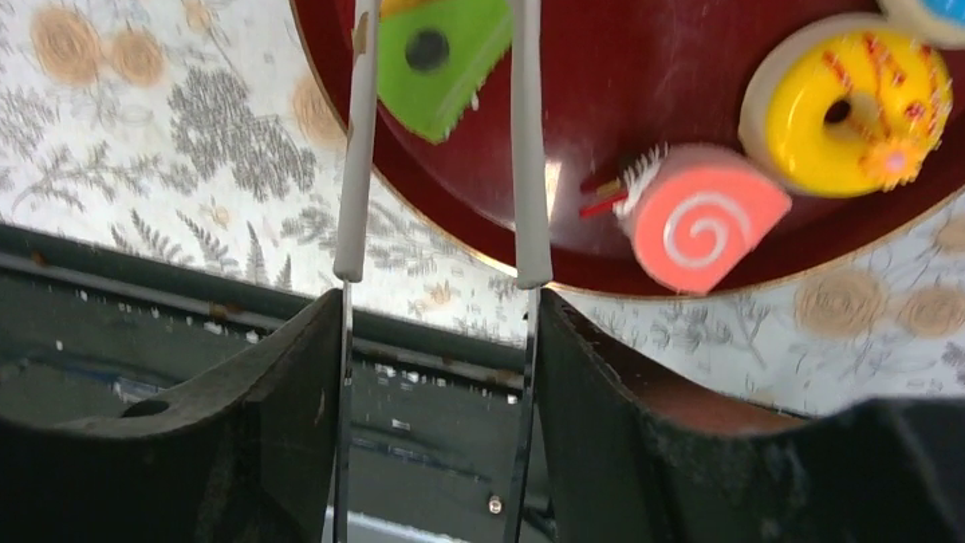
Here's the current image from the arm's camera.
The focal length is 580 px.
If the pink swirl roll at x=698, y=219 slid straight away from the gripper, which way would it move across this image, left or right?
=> right
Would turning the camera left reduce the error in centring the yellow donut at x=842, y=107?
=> no
